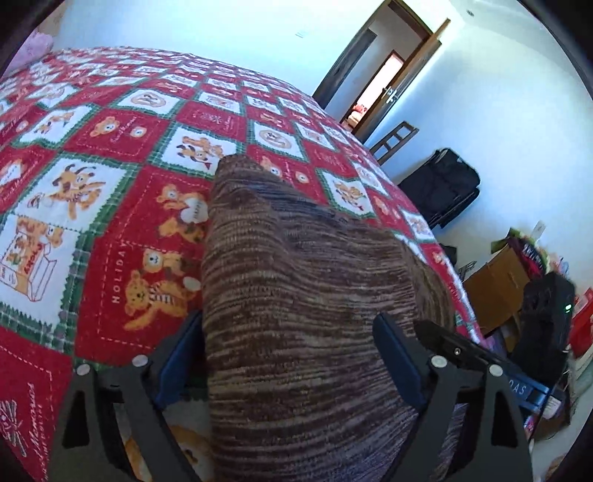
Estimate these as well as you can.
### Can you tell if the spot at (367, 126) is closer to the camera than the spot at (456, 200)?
no

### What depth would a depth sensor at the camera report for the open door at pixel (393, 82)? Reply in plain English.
The open door at pixel (393, 82) sits about 1.38 m away.

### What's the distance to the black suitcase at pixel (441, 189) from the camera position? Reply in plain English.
About 1.44 m.

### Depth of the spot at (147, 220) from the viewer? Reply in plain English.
The camera is 0.12 m from the spot at (147, 220).

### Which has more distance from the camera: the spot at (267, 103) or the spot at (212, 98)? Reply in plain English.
That would be the spot at (267, 103).

